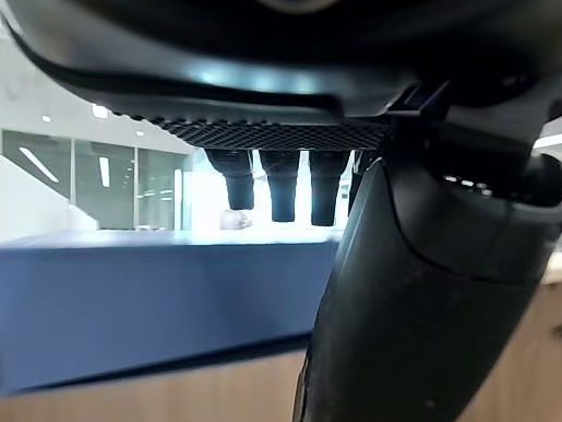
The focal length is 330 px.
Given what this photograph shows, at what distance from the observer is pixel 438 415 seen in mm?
68

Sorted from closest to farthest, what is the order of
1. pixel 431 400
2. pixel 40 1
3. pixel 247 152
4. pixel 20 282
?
pixel 40 1
pixel 431 400
pixel 20 282
pixel 247 152

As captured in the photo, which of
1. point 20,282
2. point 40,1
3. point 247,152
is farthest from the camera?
point 247,152

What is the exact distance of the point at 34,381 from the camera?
9.2cm

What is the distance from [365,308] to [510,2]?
2.09 inches

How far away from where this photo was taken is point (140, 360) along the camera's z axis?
0.093 metres

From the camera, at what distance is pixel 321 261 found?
111 millimetres

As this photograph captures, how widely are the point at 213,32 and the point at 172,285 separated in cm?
6.8

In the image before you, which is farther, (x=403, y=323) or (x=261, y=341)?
(x=261, y=341)

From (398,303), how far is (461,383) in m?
0.022

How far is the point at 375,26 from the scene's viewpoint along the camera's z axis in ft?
0.144

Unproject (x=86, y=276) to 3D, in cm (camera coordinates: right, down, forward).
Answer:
(-4.9, 1.7, 9.0)

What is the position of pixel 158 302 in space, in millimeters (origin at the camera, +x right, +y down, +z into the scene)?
(-33, 25, 94)

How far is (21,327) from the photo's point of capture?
0.291ft

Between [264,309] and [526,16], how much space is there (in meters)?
0.093

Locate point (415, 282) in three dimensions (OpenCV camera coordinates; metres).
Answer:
(0.024, 0.013, 0.058)

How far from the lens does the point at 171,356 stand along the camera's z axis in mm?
95

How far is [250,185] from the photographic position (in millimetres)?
148

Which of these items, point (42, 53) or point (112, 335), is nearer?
point (42, 53)

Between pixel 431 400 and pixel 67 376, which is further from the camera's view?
pixel 67 376

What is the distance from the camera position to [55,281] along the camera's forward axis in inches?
3.49

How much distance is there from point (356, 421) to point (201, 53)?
81 mm

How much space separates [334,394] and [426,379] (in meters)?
0.021
